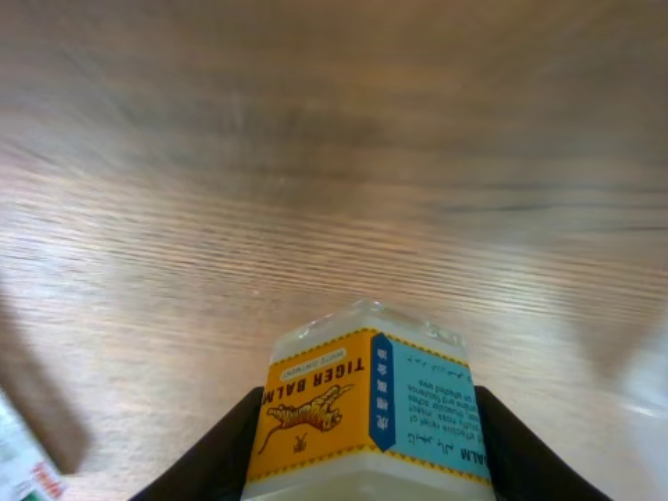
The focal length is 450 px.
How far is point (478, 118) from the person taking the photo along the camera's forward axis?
10.8cm

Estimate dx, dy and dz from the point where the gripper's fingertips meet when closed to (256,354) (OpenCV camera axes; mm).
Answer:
(-34, 1, 62)

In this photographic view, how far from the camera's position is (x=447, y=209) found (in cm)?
12.2

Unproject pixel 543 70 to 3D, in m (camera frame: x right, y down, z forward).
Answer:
(0.049, -0.042, 0.101)

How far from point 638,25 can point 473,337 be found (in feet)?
0.319

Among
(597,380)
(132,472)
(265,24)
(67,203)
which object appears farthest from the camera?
(132,472)

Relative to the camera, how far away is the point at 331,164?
118 millimetres

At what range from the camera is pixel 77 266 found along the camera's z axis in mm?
141

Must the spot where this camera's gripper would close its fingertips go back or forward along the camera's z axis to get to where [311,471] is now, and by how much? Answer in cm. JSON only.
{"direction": "back", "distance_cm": 2.9}

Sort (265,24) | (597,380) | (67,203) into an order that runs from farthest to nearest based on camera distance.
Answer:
1. (597,380)
2. (67,203)
3. (265,24)

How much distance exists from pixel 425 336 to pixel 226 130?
71 millimetres

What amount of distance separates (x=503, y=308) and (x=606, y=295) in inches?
1.27

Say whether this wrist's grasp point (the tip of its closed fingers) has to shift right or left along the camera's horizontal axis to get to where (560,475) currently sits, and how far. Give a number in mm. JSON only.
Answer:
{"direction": "right", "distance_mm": 22}

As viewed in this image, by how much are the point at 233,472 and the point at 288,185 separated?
0.240ft

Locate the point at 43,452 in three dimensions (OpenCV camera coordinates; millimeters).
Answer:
(-119, 83, 195)

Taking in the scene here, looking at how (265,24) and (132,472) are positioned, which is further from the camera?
(132,472)

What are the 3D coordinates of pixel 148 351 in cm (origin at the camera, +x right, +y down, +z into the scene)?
(-6.3, 3.4, 15.9)

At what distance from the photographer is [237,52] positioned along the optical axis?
0.105 metres

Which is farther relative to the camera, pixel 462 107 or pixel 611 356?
pixel 611 356

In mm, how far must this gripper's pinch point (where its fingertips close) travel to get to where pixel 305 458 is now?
30

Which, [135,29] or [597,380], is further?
[597,380]

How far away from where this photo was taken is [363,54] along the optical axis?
0.337 ft

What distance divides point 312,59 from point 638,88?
0.254 ft

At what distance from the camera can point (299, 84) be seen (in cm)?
10.7

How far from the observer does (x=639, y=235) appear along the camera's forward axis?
0.400ft

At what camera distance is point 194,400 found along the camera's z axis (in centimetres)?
17.2

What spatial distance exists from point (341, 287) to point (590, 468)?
14.3cm
